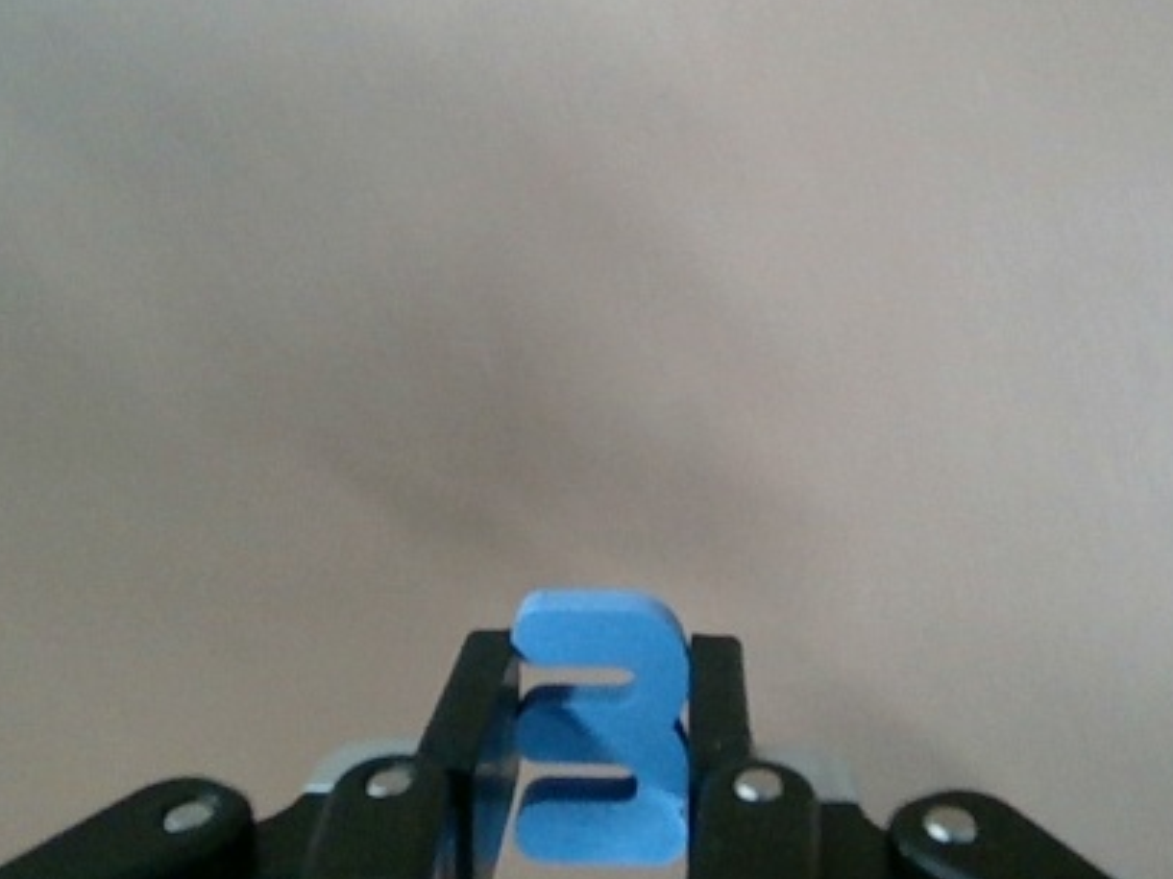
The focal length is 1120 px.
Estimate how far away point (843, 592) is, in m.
0.224
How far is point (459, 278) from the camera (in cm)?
23.3
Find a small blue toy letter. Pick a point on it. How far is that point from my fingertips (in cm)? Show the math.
Where the fingertips would meet: pixel (601, 734), depth ≈ 16.4 cm
Small blue toy letter: pixel (589, 819), depth ≈ 15.2 cm
Forward = object depth − fingertip depth = 15.2 − 16.4 = -1.2 cm
Right of the fingertips ≈ -0.1 cm
Down from the fingertips ≈ 0.7 cm
Straight-line distance = √(forward² + right² + down²) = √((-1.2)² + (-0.1)² + 0.7²) = 1.4 cm
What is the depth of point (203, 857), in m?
0.105
